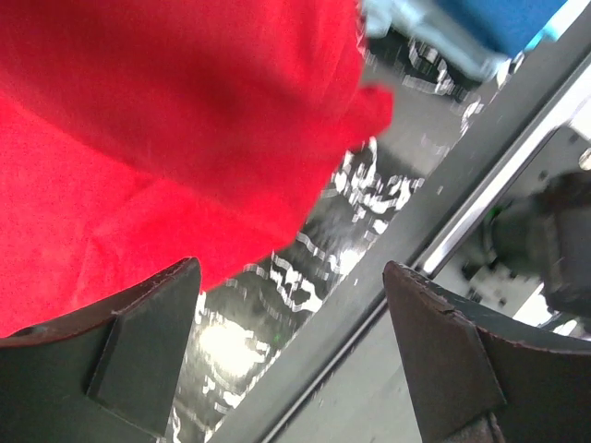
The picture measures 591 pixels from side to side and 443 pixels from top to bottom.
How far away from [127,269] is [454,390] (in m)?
0.278

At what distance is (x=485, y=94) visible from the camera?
30.3 centimetres

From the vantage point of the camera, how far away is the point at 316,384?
11.81 inches

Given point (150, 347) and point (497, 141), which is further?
point (497, 141)

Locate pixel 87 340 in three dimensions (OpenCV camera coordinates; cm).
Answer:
(-4.1, 2.3, 7.0)

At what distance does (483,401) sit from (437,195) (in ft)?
0.853

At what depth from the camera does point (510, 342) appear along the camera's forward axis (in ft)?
0.224

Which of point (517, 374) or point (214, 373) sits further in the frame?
point (214, 373)

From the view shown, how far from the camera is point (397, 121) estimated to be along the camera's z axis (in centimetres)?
30.4

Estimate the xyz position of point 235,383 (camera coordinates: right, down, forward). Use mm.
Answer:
(-51, 132, 299)

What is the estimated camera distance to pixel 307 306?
11.81 inches

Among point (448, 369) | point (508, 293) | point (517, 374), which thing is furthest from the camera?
point (508, 293)

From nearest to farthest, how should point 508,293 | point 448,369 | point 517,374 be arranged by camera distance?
point 517,374 < point 448,369 < point 508,293

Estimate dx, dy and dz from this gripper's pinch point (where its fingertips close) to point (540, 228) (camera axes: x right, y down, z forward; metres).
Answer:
(0.137, -0.017, 0.048)

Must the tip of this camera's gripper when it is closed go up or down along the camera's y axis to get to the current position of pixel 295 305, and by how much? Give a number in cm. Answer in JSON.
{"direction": "down", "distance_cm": 4.7}

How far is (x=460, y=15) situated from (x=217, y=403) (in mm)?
353

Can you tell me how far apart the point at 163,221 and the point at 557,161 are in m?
0.332

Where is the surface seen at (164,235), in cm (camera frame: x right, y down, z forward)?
(-11.0, 0.9, 30.0)

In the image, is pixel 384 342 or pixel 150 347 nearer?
pixel 150 347

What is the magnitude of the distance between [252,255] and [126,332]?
8.43 inches

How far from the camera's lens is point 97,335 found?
0.242ft

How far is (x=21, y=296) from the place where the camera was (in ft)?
0.972

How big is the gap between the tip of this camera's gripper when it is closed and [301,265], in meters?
0.153

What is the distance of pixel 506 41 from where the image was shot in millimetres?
250

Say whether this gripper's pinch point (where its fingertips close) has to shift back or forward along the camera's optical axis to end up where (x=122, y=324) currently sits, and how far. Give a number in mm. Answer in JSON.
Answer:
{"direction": "back", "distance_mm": 66}

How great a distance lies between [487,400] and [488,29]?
0.863 feet

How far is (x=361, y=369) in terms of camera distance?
0.969 ft
